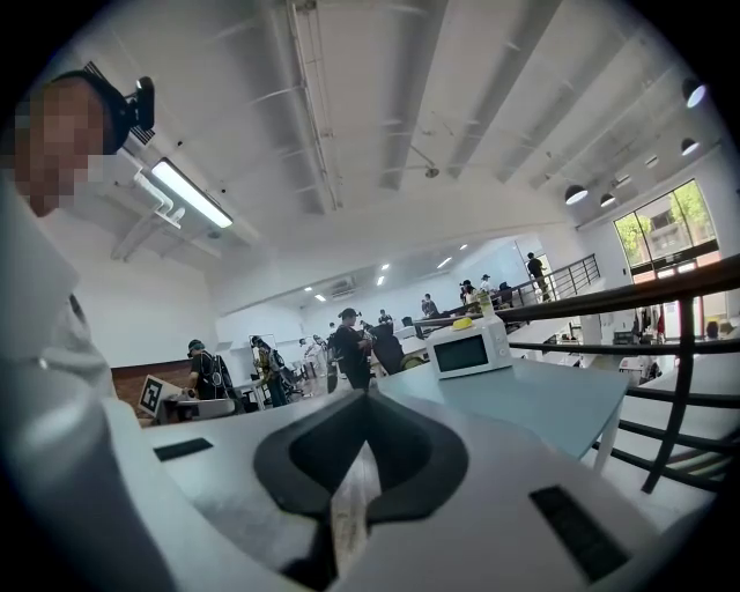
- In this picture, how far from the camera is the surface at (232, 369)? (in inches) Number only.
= 106.3
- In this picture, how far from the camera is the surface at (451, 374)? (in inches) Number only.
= 34.4
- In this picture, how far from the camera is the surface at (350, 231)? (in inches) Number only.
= 113.5
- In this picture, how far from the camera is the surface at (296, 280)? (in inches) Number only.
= 107.4
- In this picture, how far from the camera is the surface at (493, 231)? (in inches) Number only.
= 122.0
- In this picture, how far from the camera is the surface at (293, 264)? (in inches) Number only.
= 108.6
